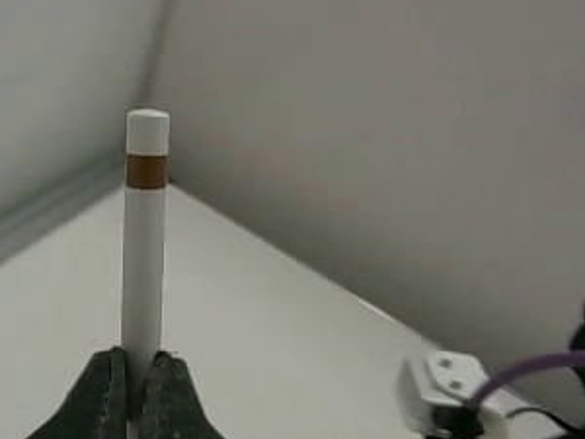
Comparing the point at (184,422) and the point at (166,55), the more distant object is the point at (166,55).
The range from the camera to the white stick at (149,235) is 134 mm.
In camera coordinates, the point at (153,389) has a depth of 117 mm.
In this image, the depth of the point at (30,293) is roughly 708 mm.
The depth of the point at (344,416) is 747 mm.
The camera sees the point at (104,402) at a depth of 109 mm.
Along the camera's viewing axis, the point at (545,432) is 861 mm out.
